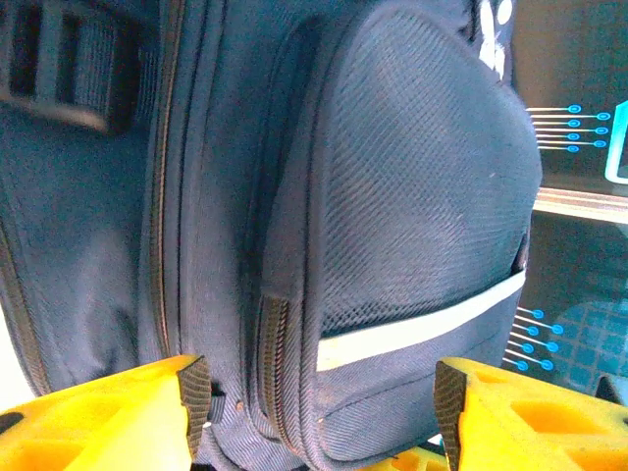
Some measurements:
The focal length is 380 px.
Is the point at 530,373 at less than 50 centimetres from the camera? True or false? False.
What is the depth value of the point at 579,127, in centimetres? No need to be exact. 63 centimetres or so.
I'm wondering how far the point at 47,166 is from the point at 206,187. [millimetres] 63 millimetres or so.
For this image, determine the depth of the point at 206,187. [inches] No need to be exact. 5 inches, roughly.
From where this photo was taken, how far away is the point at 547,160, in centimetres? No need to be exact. Looks like 75 centimetres.
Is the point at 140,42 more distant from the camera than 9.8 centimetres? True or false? True.
